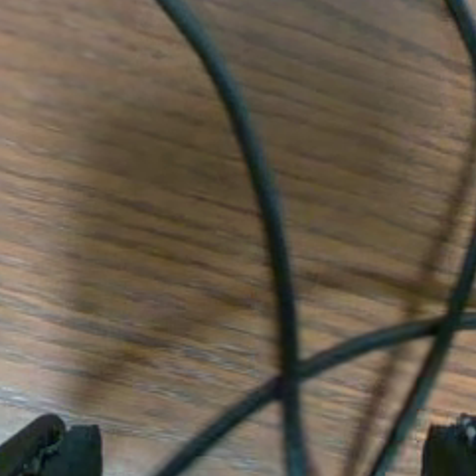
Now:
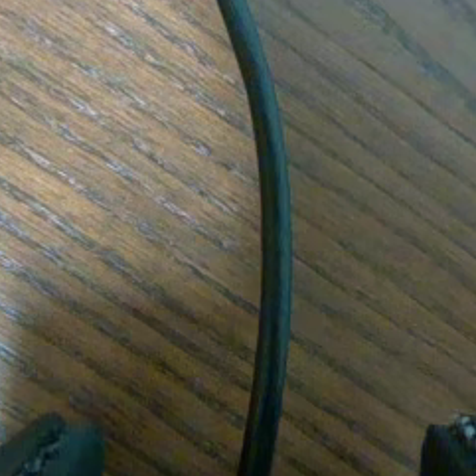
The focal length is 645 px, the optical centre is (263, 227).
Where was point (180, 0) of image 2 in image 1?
[128, 19]
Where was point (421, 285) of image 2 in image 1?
[352, 160]
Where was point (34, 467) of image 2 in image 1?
on the gripper
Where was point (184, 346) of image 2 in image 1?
[209, 247]
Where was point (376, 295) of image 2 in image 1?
[323, 176]
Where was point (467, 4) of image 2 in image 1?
out of view
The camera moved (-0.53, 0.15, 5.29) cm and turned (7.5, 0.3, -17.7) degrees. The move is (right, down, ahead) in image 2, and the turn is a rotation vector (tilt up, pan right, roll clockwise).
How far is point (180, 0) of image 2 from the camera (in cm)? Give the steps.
In image 1: (128, 19)
Lens distortion: small
Without the rotation = (128, 19) rotated by (-7.5, -0.3, 17.7) degrees = (184, 77)
Disparity in y = 77 − 0 = 77 px
Pixels from centre = 77 − 227 = -150 px
Depth = (focal length × move down − pixels from centre × move ahead) / disparity = (645 × 0.15 − (-150) × 5.29) / 77 = (96.75 − (-793.5)) / 77 = 890.25 / 77 = 11.6 cm
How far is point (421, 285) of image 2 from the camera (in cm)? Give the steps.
In image 1: (352, 160)
Lens distortion: small
Without the rotation = (352, 160) rotated by (-7.5, -0.3, 17.7) degrees = (352, 273)
Disparity in x = 352 − 421 = -69 px
Pixels from centre = 352 − 263 = 89 px
Depth = (focal length × move right − pixels from centre × move ahead) / disparity = (645 × (-0.53) − 89 × 5.29) / (-69) = (-341.85 − 470.81) / (-69) = -812.66 / (-69) = 11.8 cm
